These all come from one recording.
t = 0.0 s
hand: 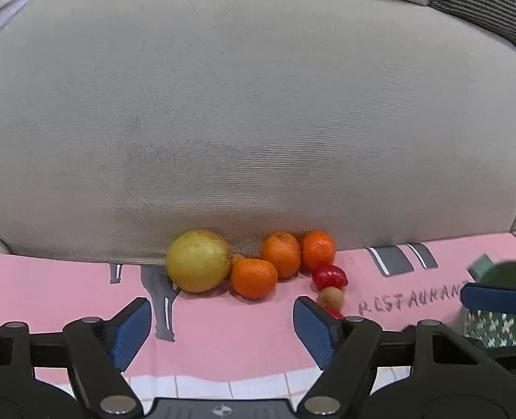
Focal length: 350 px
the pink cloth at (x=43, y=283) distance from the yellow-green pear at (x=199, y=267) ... 17 centimeters.
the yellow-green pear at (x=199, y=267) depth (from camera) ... 31 centimeters.
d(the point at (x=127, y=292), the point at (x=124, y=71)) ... 21 centimeters.
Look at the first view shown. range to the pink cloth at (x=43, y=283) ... 30 centimeters.
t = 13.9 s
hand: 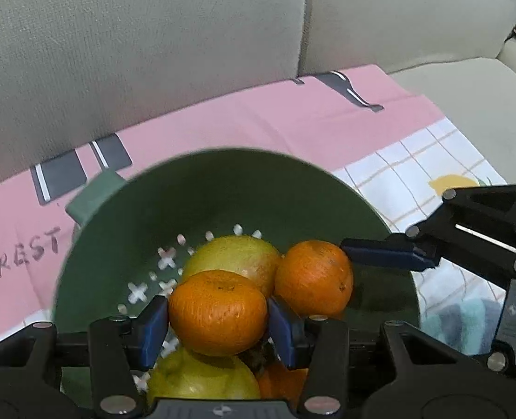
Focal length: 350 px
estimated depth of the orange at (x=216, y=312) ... 12 centimeters.
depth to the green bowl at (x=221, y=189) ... 21 centimeters.
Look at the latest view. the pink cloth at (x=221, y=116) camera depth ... 31 centimeters.
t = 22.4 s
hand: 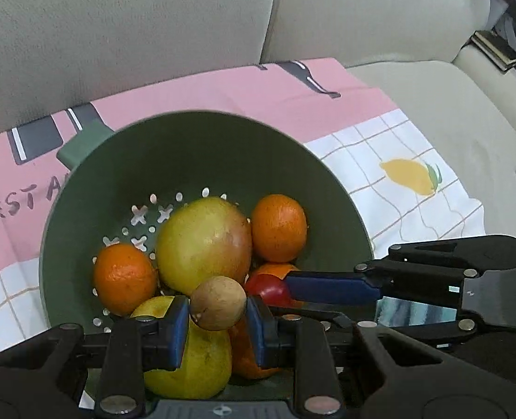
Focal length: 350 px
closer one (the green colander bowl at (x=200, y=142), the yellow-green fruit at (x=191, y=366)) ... The yellow-green fruit.
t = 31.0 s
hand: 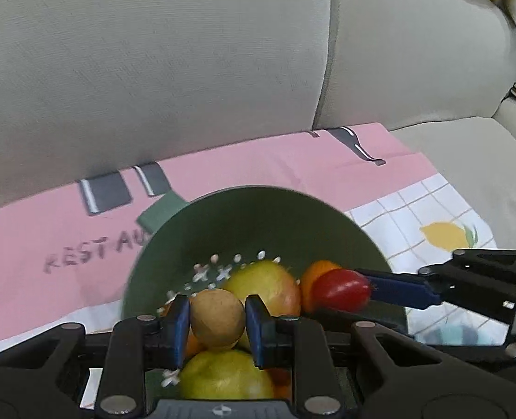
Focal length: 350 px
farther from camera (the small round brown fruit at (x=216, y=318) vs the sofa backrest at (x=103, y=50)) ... The sofa backrest.
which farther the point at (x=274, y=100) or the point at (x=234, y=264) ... The point at (x=274, y=100).
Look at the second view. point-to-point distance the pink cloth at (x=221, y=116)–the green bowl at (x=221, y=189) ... 13 centimeters.
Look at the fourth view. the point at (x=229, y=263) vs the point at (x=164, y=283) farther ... The point at (x=229, y=263).
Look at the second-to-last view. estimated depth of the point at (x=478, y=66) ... 77 centimeters.
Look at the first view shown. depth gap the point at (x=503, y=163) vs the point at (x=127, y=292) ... 7 centimeters.
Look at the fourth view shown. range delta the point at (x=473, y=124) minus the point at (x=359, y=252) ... 40 centimeters.
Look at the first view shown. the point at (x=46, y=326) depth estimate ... 27 centimeters.
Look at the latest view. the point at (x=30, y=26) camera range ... 20 centimeters.
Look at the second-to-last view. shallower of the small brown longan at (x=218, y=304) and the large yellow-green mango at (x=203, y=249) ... The small brown longan.
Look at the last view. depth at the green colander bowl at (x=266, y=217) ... 26 centimeters.
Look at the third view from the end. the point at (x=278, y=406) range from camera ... 6 centimeters.
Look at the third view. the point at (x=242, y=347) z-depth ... 18 centimeters.
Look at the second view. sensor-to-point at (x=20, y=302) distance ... 19 centimeters.
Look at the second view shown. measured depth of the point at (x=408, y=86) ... 45 centimeters.
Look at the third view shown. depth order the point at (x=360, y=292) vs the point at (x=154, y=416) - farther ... The point at (x=360, y=292).
